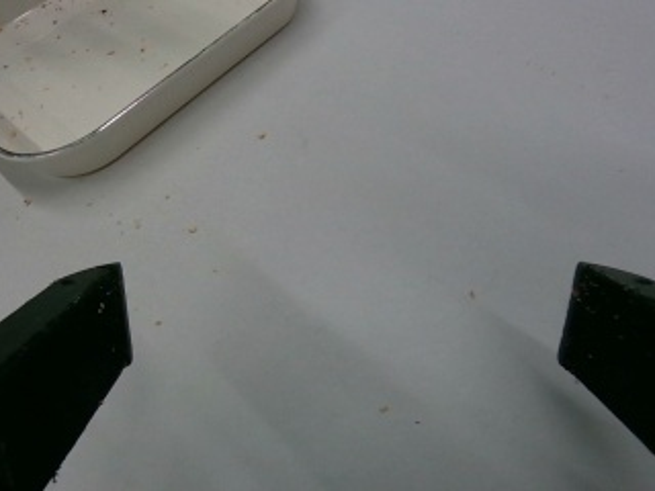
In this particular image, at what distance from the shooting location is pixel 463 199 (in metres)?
0.14

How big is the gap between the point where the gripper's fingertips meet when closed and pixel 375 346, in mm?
22

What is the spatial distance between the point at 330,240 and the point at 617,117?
0.10 m

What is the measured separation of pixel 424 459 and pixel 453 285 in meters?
0.04

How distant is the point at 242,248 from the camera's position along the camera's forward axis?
0.447 ft

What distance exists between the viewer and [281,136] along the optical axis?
0.16 metres

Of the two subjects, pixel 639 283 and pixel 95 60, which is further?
pixel 95 60

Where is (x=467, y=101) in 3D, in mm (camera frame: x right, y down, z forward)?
(49, -51, 158)

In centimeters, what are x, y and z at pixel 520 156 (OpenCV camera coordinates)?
(6.0, -2.8, 14.3)

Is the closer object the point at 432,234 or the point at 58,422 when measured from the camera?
the point at 58,422

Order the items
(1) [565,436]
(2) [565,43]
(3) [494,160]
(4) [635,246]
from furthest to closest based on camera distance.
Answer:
(2) [565,43] > (3) [494,160] > (4) [635,246] > (1) [565,436]

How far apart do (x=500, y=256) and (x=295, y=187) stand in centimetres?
6.6

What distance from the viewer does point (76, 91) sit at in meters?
0.18

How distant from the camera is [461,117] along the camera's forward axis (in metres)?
0.15

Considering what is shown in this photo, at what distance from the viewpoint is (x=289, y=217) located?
0.461ft

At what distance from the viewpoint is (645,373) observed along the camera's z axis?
0.235ft

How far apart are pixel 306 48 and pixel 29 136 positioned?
0.390ft

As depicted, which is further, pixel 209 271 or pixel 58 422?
pixel 209 271

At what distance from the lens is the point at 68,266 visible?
0.14 meters

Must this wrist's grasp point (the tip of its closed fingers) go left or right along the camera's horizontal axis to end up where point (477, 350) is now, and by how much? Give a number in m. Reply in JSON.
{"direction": "right", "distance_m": 0.035}

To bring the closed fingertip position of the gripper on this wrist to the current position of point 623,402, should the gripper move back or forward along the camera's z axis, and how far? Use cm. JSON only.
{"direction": "back", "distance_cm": 3.7}

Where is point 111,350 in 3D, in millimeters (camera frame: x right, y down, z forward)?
(-40, 20, 81)

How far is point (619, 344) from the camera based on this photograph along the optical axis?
0.08 metres

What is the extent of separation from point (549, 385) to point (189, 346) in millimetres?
91

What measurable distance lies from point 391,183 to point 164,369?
0.09 metres

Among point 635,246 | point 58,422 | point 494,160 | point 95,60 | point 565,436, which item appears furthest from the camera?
point 95,60

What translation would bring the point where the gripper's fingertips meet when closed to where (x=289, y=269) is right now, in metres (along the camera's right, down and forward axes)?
(-0.014, 0.001, 0.018)
